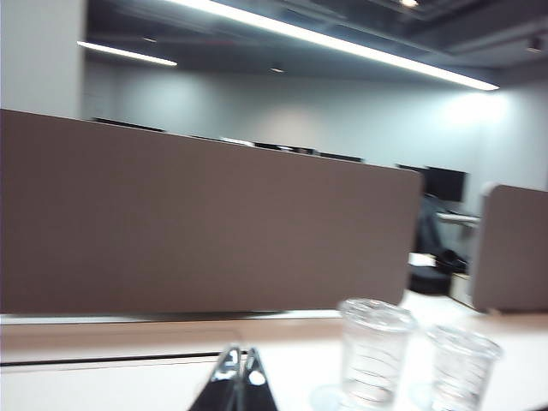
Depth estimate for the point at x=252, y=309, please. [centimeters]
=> ~78.7 centimeters
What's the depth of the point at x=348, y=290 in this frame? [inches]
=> ~33.9 inches
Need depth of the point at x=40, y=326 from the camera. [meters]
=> ~0.653 meters
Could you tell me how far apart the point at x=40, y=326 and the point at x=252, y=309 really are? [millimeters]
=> ~369 millimeters
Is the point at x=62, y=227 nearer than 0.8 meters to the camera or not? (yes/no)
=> yes
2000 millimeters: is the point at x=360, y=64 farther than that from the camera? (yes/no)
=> yes
